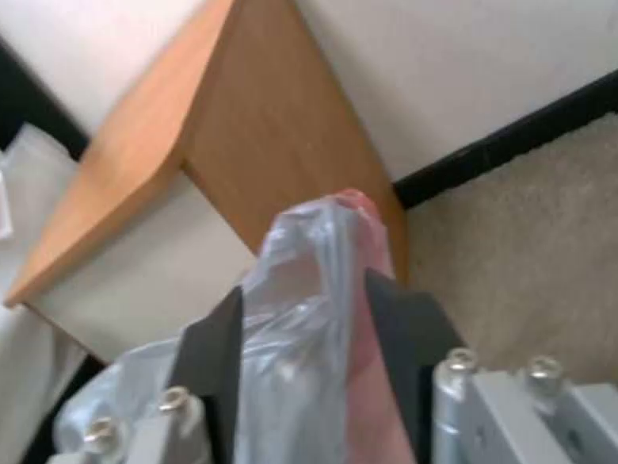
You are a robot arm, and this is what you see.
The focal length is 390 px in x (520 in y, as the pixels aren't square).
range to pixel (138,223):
35.9 cm.
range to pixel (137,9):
58.8 cm.
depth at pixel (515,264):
56.5 cm.
